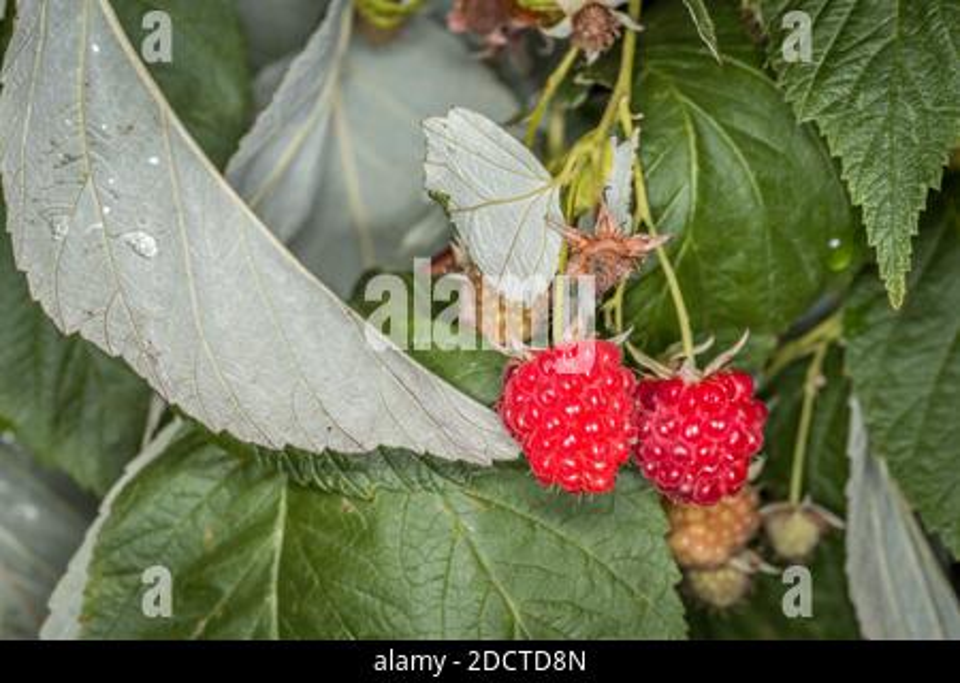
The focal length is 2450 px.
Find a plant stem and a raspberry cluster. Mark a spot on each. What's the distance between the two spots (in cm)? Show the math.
Plant stem: at (807, 421), depth ≈ 40.1 cm
Raspberry cluster: at (630, 419), depth ≈ 33.1 cm
Offset across the image ≈ 3.3 cm
Depth offset = 40.1 - 33.1 = 7.0 cm
Distance = √(offset across the image² + depth offset²) = √(3.3² + 7.0²) = 7.7 cm
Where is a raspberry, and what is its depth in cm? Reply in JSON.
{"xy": [572, 415], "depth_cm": 32.4}
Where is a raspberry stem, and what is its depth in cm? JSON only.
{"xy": [647, 205], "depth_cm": 35.2}
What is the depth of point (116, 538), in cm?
37.9
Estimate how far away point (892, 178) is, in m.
0.327
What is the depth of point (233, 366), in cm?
33.1
